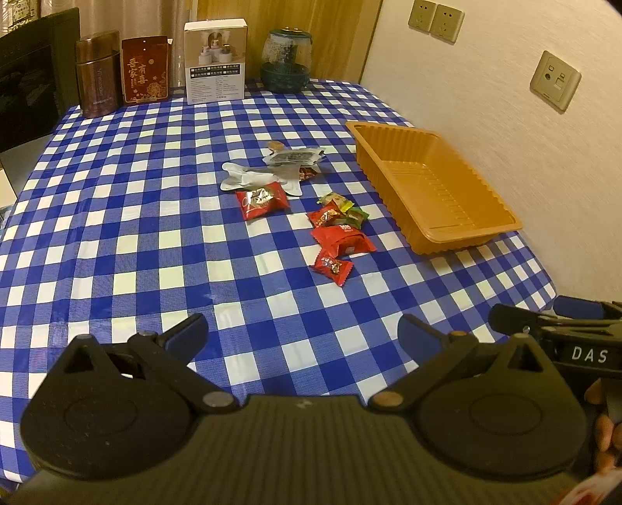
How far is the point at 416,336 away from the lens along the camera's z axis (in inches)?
4.43

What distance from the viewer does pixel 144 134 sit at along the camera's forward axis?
46.9 centimetres

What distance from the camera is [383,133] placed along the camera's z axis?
1.579 ft

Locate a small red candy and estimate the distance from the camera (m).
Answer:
(333,267), 0.318 m

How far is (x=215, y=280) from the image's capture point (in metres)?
0.302

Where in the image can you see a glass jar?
(287,58)

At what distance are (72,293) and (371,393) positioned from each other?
1.105 feet

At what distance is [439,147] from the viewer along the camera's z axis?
0.506 m

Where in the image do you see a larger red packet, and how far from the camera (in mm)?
(344,240), 335 mm

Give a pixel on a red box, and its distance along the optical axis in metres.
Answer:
[146,70], 0.491 metres

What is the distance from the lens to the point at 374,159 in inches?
15.36

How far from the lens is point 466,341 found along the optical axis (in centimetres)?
8.1

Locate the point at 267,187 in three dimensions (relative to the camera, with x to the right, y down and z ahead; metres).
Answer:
(-0.046, -0.076, 0.371)

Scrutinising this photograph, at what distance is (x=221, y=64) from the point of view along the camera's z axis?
527 mm

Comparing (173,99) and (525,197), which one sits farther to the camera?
(173,99)

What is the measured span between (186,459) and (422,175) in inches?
22.21

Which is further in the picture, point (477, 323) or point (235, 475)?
point (477, 323)

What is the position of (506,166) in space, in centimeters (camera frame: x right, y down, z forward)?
(40.2, -15.5, 45.4)

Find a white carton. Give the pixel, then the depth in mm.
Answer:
(215, 62), 519 mm

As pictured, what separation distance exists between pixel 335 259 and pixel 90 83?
25.10 inches

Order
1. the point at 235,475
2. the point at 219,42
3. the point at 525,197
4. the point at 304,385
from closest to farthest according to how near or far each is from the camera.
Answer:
1. the point at 235,475
2. the point at 304,385
3. the point at 525,197
4. the point at 219,42

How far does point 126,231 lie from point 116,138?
269 mm

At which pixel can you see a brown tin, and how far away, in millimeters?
(97, 74), 431 millimeters
